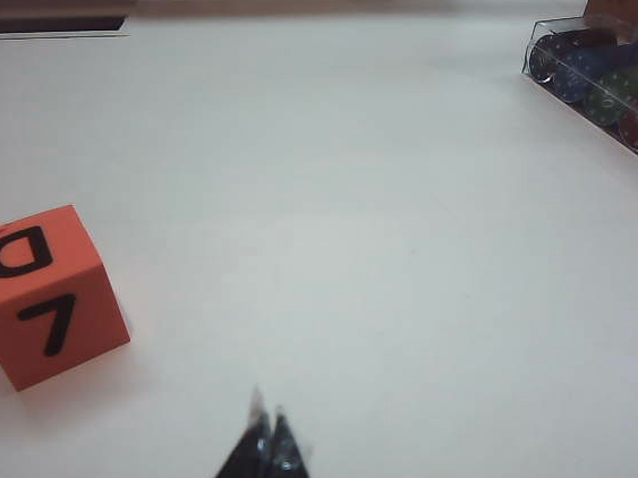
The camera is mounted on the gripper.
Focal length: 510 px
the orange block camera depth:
0.21 m
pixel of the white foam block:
white foam block not found
